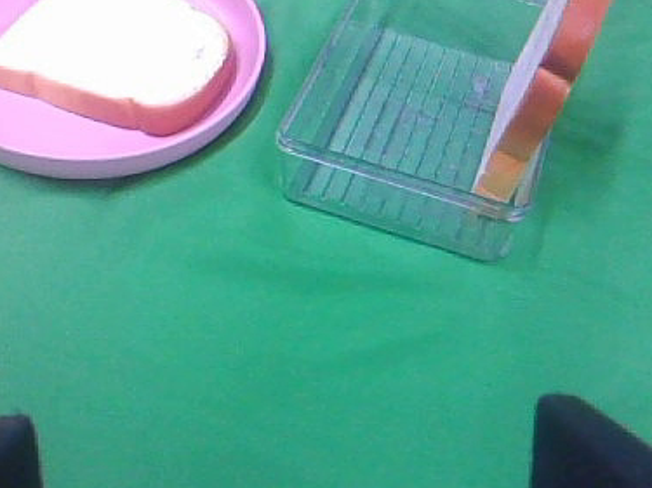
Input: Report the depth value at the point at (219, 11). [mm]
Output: It's roughly 544 mm from the lens.
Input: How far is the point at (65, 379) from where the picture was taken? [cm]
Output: It's about 38.8 cm away.
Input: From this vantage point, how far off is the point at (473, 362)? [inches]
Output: Roughly 16.4 in.
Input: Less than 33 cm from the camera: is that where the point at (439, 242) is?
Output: no
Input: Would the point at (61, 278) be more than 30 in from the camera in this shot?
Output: no
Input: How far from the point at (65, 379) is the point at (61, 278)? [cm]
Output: Close to 5.8 cm.
